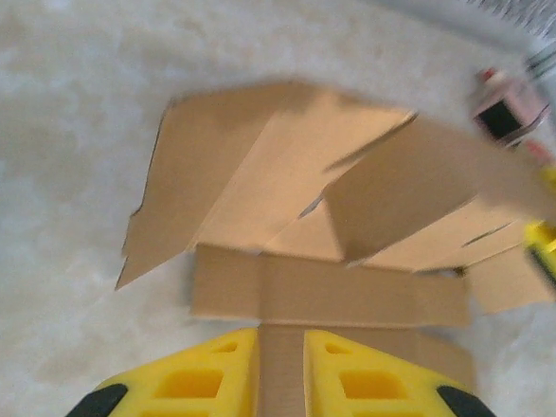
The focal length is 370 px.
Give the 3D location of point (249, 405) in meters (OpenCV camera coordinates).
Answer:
(-0.005, 0.038, 0.070)

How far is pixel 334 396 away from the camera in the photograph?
61mm

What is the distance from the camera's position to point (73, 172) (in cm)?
23.0

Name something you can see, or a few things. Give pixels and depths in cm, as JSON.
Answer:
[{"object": "box", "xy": [266, 160], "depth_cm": 15.2}]

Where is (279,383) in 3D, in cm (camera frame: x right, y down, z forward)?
(0.1, 11.4, 24.0)

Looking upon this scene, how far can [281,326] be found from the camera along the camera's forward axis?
25.6 cm

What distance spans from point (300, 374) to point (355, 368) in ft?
0.644

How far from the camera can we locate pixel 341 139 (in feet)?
0.482

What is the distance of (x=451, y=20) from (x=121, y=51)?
1.624ft

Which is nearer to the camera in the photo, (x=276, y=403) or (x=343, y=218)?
(x=343, y=218)

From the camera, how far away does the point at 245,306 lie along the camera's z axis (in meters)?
0.245

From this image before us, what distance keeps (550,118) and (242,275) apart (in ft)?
2.301

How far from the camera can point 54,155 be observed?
0.750ft

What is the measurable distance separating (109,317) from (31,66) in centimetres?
17.0

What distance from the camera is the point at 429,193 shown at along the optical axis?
137 mm

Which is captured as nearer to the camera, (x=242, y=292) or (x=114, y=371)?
(x=114, y=371)

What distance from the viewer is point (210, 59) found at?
0.313 meters

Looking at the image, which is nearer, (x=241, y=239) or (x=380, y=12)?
(x=241, y=239)
